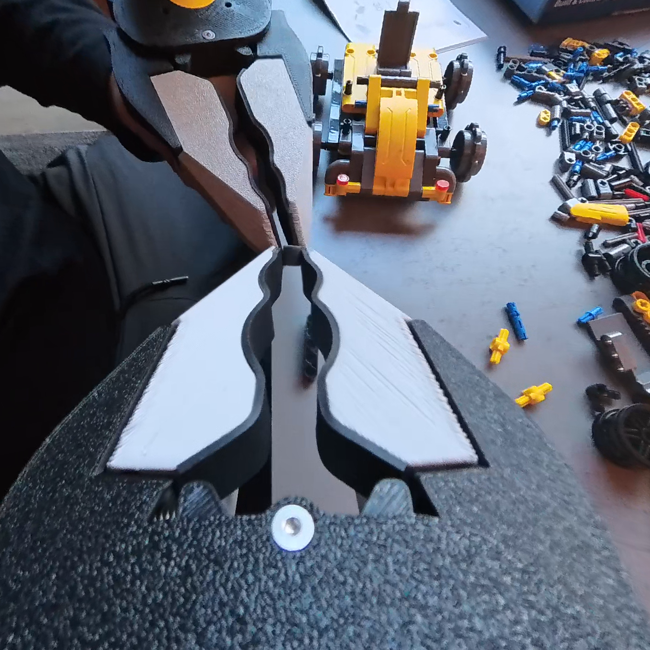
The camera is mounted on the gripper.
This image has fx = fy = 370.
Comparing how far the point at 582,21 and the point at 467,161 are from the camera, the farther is the point at 582,21.
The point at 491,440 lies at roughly 2.9 inches from the camera.
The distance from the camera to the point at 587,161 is 11.5 inches.
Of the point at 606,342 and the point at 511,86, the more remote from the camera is the point at 511,86.
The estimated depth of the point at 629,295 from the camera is 9.8 inches.
